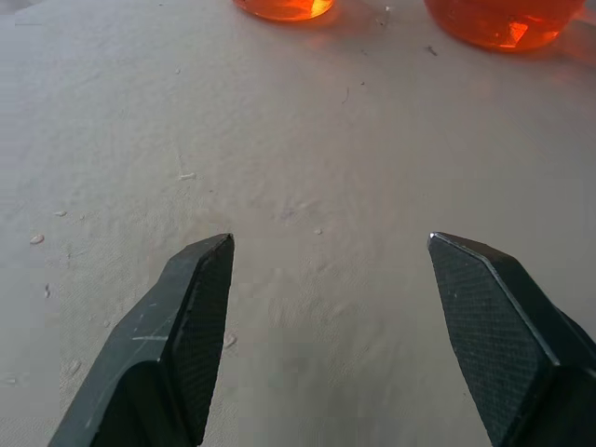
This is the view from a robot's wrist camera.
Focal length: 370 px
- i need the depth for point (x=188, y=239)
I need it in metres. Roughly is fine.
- Approximately 0.13 metres
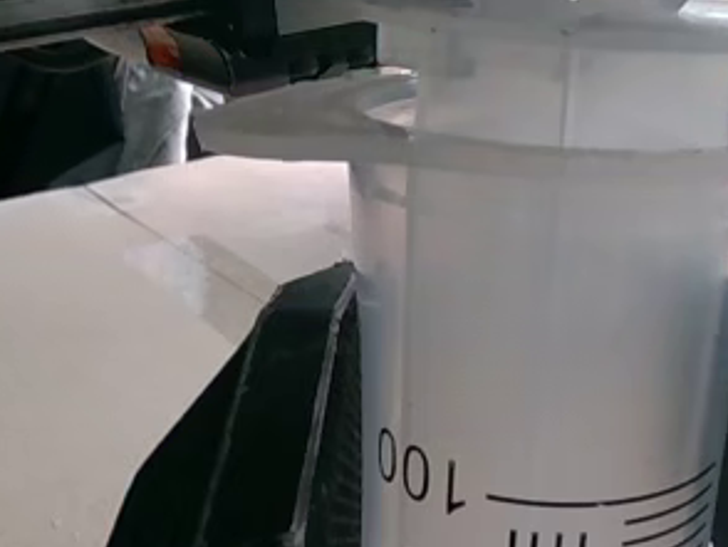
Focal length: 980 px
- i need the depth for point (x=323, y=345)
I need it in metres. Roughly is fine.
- Approximately 0.09 metres
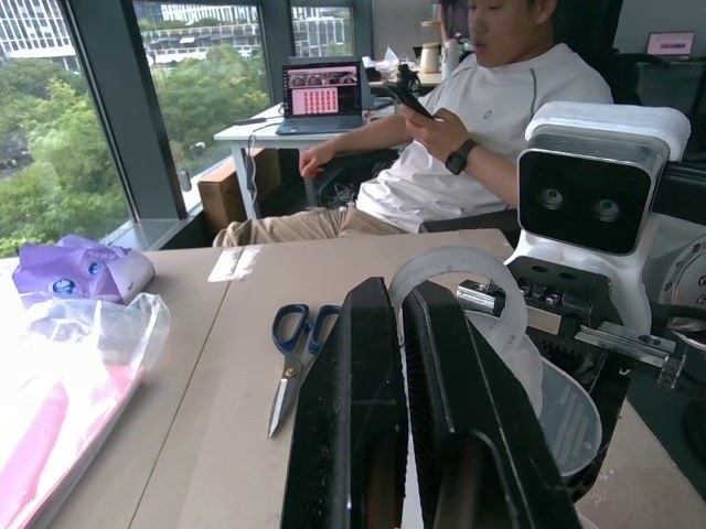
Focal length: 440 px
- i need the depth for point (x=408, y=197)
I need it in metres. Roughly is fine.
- Approximately 0.96 metres
